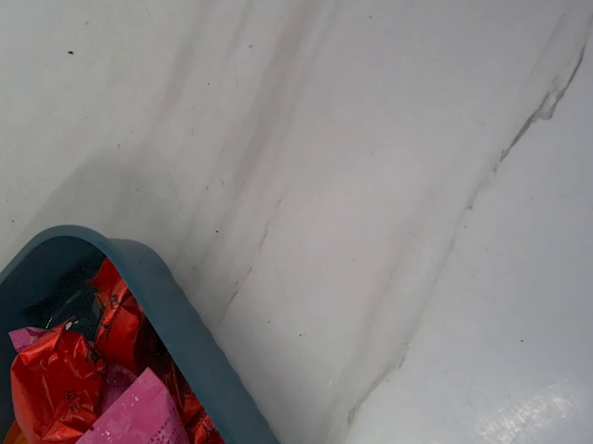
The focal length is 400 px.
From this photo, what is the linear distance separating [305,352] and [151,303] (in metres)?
0.096

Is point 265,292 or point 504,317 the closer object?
point 504,317

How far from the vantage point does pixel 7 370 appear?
240mm

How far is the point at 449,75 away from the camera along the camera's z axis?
0.720 ft

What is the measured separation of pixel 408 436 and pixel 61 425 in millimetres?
182

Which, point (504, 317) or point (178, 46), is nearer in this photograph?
point (504, 317)

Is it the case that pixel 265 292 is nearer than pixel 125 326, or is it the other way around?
pixel 125 326

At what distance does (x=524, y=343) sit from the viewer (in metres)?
0.213

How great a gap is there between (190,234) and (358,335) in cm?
11.6

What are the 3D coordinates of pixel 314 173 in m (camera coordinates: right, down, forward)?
(0.008, -0.024, 0.232)

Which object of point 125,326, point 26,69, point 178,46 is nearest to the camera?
point 125,326

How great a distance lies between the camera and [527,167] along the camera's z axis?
21.3 cm

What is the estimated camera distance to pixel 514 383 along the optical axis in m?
0.213

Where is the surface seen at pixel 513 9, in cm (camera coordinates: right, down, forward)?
(9.7, -9.1, 21.4)

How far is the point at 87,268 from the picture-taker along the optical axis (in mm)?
251

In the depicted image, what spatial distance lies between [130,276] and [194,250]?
0.064 metres

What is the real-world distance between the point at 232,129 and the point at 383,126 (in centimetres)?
8.5

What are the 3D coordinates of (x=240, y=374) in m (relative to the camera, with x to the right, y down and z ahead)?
(-0.036, 0.089, 0.240)

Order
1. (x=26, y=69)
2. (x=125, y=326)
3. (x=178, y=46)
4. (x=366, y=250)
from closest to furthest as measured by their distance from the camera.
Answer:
(x=125, y=326) → (x=366, y=250) → (x=178, y=46) → (x=26, y=69)

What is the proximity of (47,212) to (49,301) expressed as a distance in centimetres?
6.6

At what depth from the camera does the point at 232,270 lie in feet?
0.796

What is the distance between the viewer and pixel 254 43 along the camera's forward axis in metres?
0.239

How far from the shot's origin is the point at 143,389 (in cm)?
17.5
